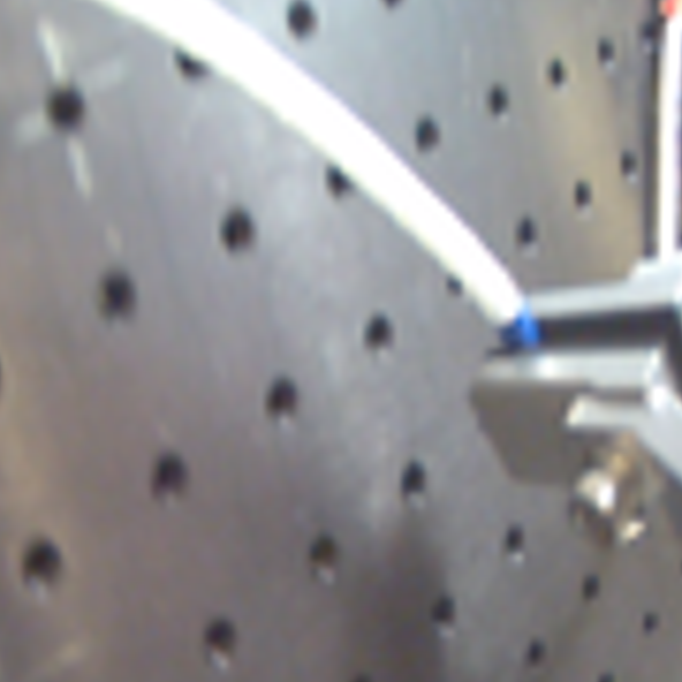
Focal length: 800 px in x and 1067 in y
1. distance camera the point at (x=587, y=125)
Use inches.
8.0 in
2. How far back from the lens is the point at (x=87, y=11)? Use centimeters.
12.2 cm
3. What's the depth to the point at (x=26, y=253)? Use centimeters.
11.7 cm
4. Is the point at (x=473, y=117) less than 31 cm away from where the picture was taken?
yep
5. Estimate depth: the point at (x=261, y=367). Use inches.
5.6 in
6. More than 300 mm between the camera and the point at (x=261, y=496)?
nope
